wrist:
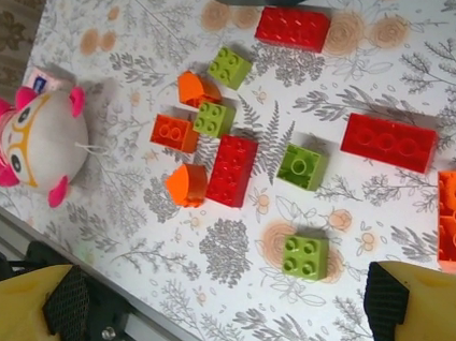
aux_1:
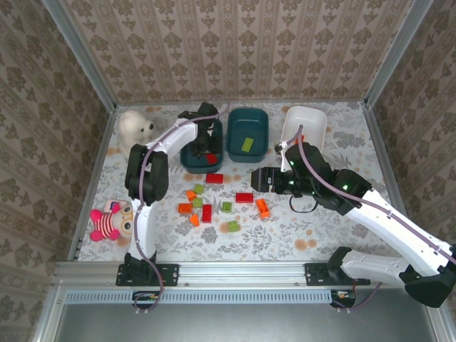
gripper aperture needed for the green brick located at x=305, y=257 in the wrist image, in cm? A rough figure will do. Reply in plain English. I'd say 4 cm.
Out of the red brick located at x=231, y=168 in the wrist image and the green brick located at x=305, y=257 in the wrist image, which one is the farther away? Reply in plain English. Probably the red brick.
